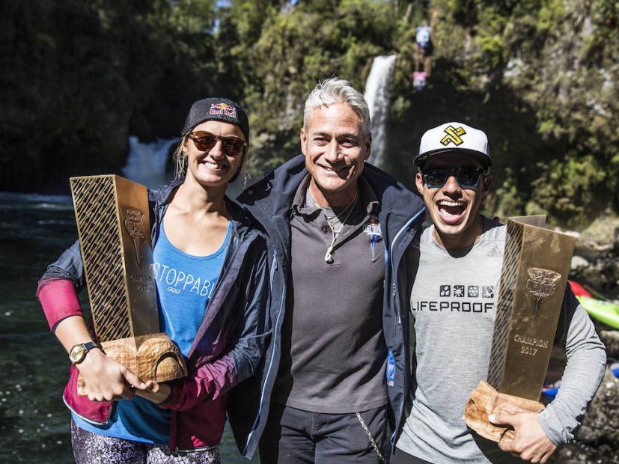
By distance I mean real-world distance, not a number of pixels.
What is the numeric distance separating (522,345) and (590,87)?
20.4m

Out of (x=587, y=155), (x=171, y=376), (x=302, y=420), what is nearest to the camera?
(x=171, y=376)

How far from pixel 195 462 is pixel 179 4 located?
156 feet

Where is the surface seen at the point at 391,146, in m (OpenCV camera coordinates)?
(3.81, -4.00, 25.50)

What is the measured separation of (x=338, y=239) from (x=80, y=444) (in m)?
1.22

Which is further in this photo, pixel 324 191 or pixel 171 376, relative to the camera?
pixel 324 191

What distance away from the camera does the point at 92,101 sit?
23575 mm

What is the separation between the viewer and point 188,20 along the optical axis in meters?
41.6

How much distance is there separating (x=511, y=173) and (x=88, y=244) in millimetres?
22792

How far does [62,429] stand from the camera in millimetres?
5373

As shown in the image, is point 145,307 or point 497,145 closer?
point 145,307

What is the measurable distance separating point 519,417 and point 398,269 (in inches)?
26.4

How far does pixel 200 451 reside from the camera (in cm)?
211

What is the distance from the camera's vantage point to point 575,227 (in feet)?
69.2

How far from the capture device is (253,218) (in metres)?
2.28

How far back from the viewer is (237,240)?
2189mm

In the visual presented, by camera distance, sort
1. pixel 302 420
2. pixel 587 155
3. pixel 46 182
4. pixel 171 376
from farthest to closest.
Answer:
pixel 46 182
pixel 587 155
pixel 302 420
pixel 171 376

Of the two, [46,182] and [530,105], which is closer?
[530,105]

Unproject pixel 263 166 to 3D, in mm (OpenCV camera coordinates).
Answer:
(-2197, -3117, 26228)

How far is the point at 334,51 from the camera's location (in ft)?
80.0

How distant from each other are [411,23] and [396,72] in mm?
2939

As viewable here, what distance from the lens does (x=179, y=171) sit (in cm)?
237

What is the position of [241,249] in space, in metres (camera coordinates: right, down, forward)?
(-0.26, 0.07, 2.16)
